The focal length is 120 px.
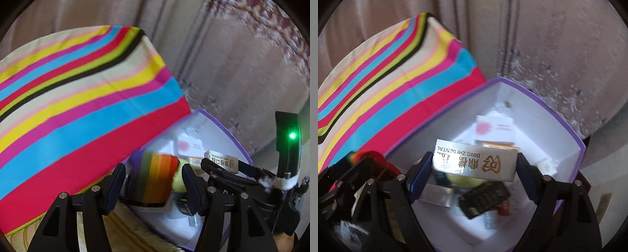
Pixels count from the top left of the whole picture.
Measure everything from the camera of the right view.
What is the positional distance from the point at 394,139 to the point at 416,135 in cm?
4.9

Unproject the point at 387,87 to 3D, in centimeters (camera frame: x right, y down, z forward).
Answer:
(-25.3, -9.7, 27.0)

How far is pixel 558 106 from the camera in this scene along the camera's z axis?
731mm

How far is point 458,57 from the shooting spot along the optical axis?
0.279 metres

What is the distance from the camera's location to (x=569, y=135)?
0.182 meters

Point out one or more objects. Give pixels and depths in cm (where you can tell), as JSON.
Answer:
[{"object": "roll", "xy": [366, 155]}, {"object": "yellow-green sponge", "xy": [461, 178]}, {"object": "pink-and-white carton", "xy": [494, 128], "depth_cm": 27.1}]

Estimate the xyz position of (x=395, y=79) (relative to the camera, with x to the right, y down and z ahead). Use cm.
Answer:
(-24.2, -12.5, 28.8)

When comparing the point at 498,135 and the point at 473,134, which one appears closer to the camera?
the point at 498,135

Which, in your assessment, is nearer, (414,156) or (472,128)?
(414,156)

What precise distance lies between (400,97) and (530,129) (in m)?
0.329

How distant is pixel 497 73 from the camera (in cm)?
102.7

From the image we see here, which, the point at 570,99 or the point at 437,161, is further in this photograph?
the point at 570,99

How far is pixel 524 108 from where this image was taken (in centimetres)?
26.0

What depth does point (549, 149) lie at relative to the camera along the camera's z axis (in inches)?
9.86

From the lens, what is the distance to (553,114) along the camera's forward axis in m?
0.202

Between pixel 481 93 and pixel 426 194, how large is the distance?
0.237m

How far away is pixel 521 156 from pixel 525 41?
830mm

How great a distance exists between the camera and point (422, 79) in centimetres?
27.3
